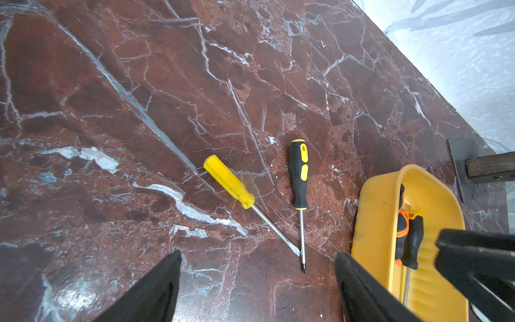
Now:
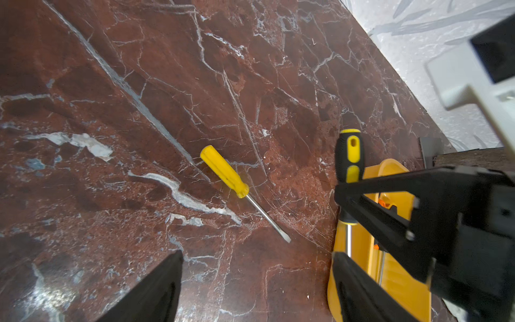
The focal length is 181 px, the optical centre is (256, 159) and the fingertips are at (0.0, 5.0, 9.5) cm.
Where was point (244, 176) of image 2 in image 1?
[250, 185]
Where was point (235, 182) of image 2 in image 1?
[240, 192]
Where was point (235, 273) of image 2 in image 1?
[241, 287]
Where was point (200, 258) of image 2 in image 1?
[204, 271]
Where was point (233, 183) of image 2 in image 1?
[237, 194]
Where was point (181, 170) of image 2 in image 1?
[185, 181]
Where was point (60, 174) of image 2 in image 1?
[69, 187]
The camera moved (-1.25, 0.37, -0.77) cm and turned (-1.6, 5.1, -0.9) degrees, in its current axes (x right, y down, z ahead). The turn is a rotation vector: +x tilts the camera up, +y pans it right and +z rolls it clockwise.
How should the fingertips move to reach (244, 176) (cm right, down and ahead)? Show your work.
Match in image 1: (250, 185)
Lens distortion: small
Without the rotation = (250, 185) rotated by (1.6, -5.1, 0.9) degrees = (233, 180)
Disparity in x = 233 − 244 = -11 px
Pixels from centre = 233 − 256 = -23 px
Depth = (focal length × move right − pixels from centre × move ahead) / disparity = (181 × (-1.25) − (-23) × (-0.77)) / (-11) = (-226.25 − 17.71) / (-11) = -243.96 / (-11) = 22.2 cm
Right of the camera ≈ -1.4 cm
Down from the camera ≈ 1.9 cm
From the fingertips = (right, down, depth) − fingertips = (-1.4, 1.9, 22.2) − (0.0, 5.0, 9.5) = (-1.4, -3.1, 12.7) cm
Between the fingers? no
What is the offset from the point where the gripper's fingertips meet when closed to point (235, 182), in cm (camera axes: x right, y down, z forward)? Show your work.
Match in image 1: (240, 192)
Lens distortion: small
Without the rotation = (240, 192) rotated by (1.6, -5.1, 0.9) degrees = (223, 187)
Disparity in x = 223 − 235 = -12 px
Pixels from centre = 223 − 256 = -33 px
Depth = (focal length × move right − pixels from centre × move ahead) / disparity = (181 × (-1.25) − (-33) × (-0.77)) / (-12) = (-226.25 − 25.41) / (-12) = -251.66 / (-12) = 21.0 cm
Right of the camera ≈ -2.3 cm
Down from the camera ≈ 2.4 cm
From the fingertips = (right, down, depth) − fingertips = (-2.3, 2.4, 21.0) − (0.0, 5.0, 9.5) = (-2.3, -2.6, 11.5) cm
Between the fingers? no
